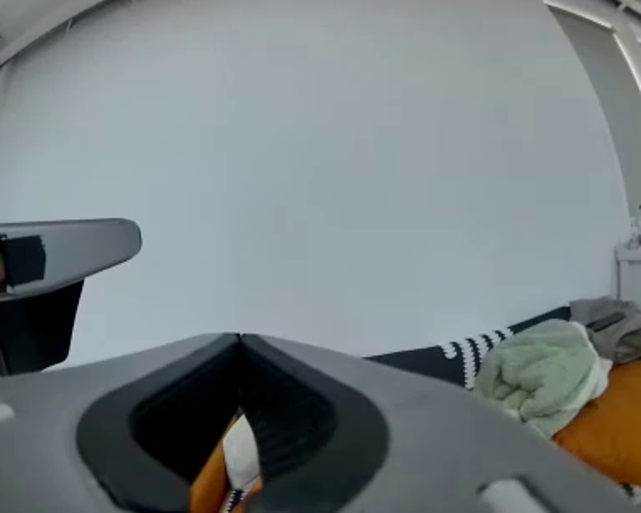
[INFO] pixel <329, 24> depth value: 87.3cm
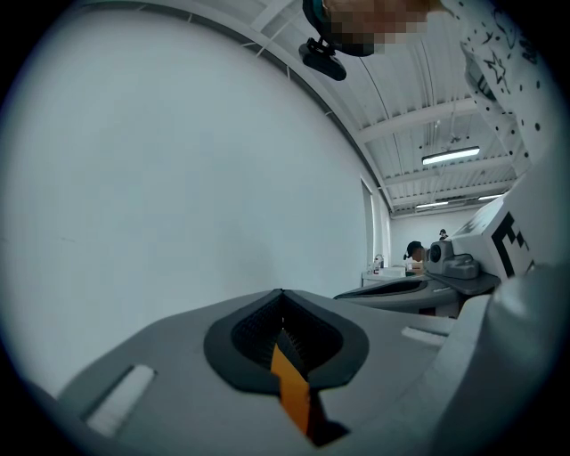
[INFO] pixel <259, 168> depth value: 60.2cm
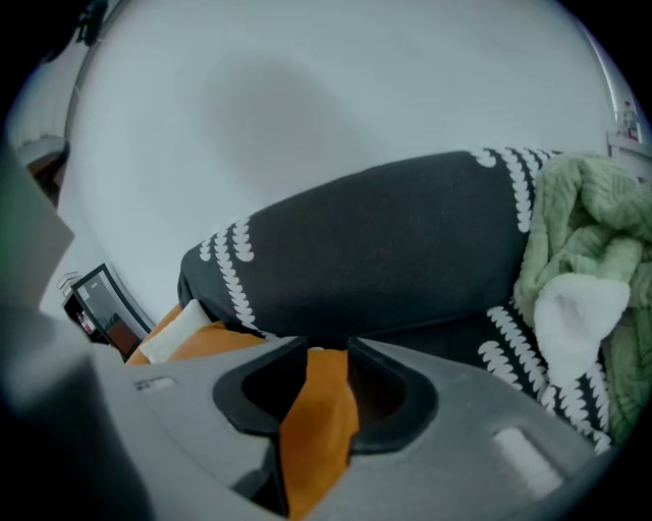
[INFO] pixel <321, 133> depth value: 21.7cm
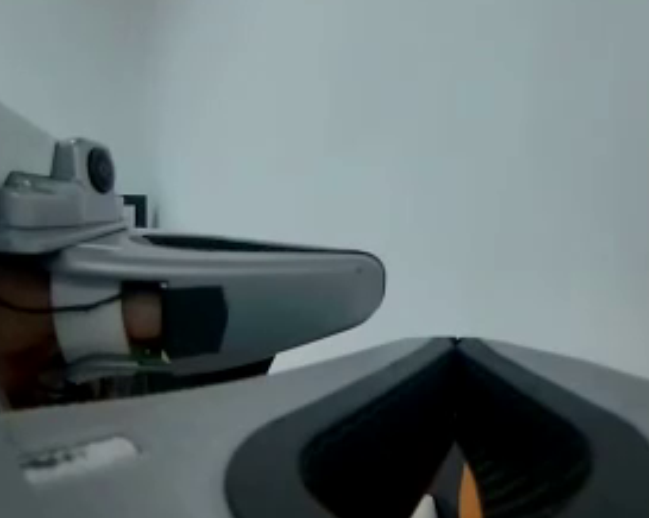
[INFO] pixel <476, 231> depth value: 52.4cm
